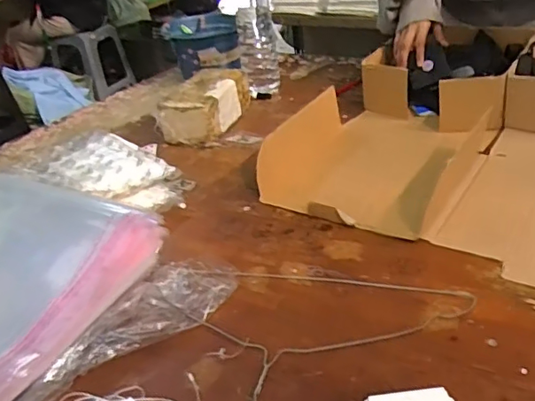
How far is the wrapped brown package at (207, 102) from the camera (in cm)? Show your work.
Endpoints: (163, 137), (245, 76)
Actual size ≈ 19.9 cm
Size in the image = sqrt((245 - 163)^2 + (137 - 76)^2) = 102 px
Focal length ≈ 540 px
Distance = focal length * actual size / size in the image = 540 * 19.9 / 102 = 105.4 cm
